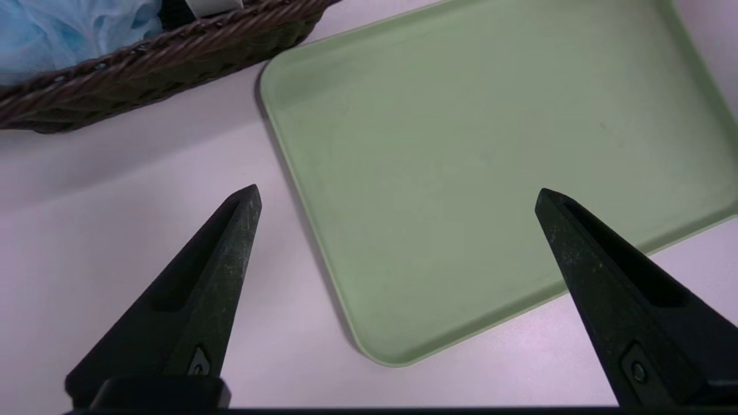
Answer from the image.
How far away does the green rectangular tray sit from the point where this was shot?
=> 314 millimeters
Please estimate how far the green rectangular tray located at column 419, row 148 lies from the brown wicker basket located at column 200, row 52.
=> 176 millimeters
